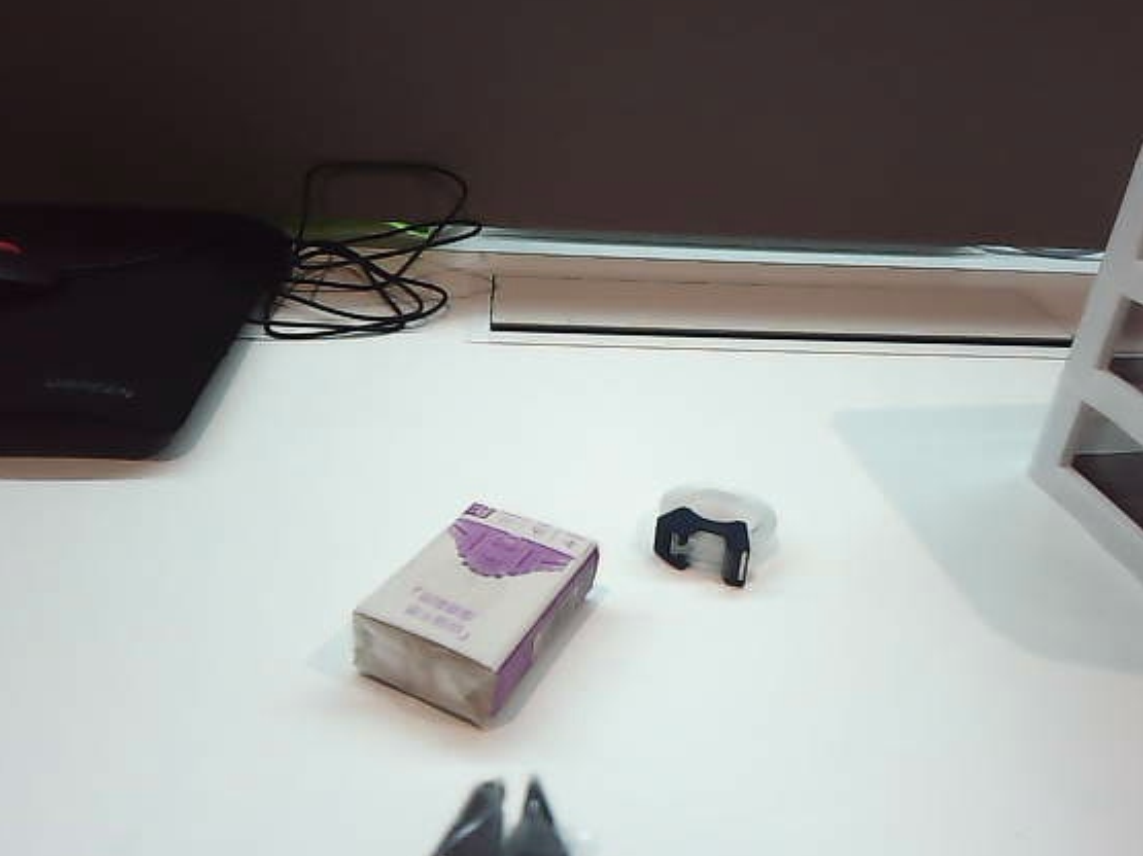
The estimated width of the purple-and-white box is 5.8 cm.
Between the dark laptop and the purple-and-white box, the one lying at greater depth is the dark laptop.
